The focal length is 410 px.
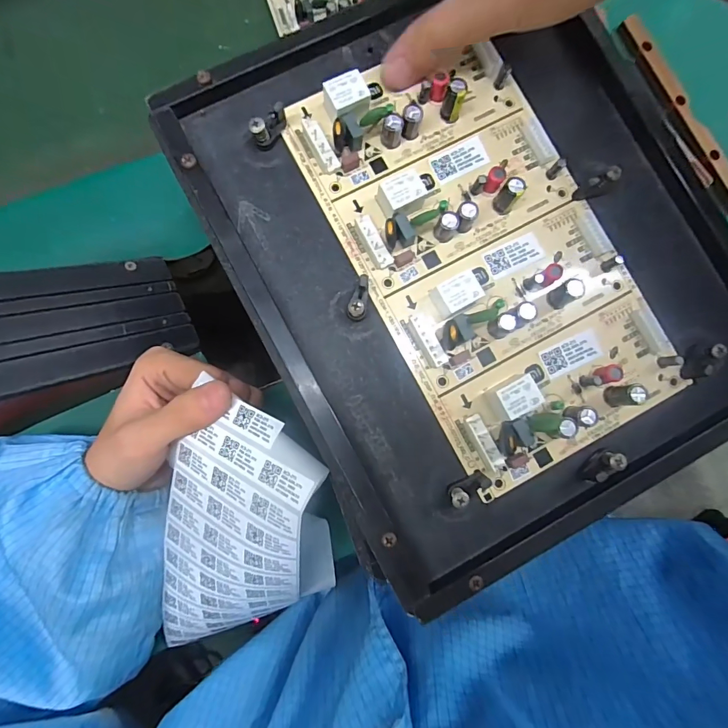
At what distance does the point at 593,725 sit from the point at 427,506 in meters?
0.113

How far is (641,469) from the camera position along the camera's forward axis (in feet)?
0.626

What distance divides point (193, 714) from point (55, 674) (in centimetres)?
8.3

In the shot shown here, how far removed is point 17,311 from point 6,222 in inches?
4.32

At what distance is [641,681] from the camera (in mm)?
197

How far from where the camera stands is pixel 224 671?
275mm

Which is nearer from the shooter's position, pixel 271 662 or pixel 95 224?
pixel 271 662

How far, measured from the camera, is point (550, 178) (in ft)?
0.701

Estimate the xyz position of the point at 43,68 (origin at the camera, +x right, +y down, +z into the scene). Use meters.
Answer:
(-0.273, -0.252, 0.349)

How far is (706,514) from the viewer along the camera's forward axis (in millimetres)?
1082

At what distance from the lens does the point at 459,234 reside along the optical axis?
0.210 m

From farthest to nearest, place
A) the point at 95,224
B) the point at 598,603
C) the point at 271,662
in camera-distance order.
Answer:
the point at 95,224 → the point at 271,662 → the point at 598,603

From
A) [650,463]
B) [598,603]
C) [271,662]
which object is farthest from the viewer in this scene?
[271,662]

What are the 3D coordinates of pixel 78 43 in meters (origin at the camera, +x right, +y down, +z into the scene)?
(-0.243, -0.272, 0.348)

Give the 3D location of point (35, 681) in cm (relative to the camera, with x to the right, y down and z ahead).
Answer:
(-18.2, 17.6, 22.6)

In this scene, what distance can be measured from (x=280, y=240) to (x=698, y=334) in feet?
0.722

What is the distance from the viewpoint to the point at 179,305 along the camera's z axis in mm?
310

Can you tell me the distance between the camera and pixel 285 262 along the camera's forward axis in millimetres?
205

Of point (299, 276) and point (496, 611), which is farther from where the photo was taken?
point (496, 611)

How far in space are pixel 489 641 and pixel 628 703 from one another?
0.068 m

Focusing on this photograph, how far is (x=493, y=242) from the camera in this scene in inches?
8.28

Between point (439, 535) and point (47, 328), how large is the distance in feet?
0.865

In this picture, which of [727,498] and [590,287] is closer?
[590,287]
